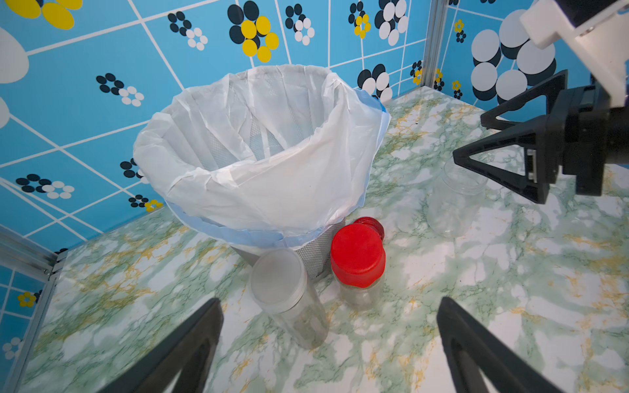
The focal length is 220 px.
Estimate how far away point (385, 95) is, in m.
0.790
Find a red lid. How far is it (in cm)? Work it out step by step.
Pixel: (359, 257)
Edges: (331, 255), (385, 255)
Size in the image = 385 - 331 = 54 px
Physical size: about 6.7 cm
Distance from the camera = focal length * physical size / size in the image = 220 * 6.7 / 54 = 27.3 cm
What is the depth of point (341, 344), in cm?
32.0
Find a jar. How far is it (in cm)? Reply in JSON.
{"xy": [280, 285], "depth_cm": 21.2}
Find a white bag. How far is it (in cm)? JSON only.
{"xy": [256, 153], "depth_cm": 40.5}
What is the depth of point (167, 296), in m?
0.404
